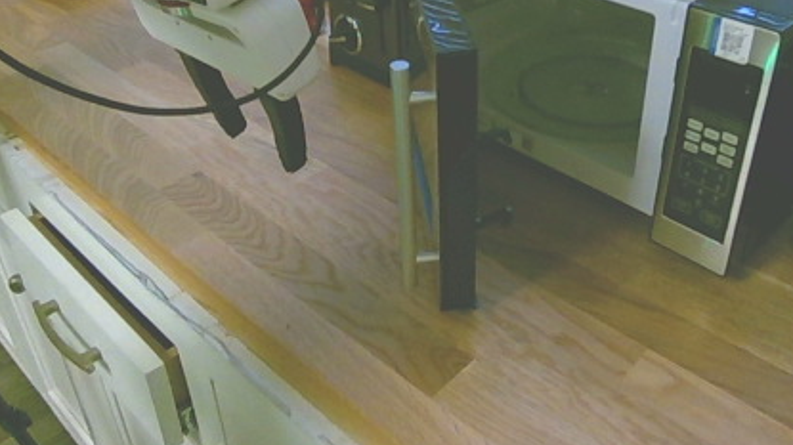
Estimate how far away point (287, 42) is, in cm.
50.8
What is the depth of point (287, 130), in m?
0.589
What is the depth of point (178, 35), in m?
0.589
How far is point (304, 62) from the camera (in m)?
0.522
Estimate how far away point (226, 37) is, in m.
0.530
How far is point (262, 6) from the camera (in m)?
0.495
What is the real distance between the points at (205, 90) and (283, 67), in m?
0.164
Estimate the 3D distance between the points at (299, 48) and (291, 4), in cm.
3.0
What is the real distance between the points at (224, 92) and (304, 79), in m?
0.153
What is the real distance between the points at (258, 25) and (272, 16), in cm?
1.2
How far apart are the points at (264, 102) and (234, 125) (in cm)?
11.2
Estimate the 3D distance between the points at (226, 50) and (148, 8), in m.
0.108
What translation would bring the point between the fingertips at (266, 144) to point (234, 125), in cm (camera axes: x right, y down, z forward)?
-3.3, -1.6, 1.7
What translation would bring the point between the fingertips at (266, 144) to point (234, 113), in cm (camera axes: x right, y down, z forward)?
-3.2, -2.6, 1.3
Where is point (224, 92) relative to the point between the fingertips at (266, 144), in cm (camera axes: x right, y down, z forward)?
-3.6, -4.4, -0.1
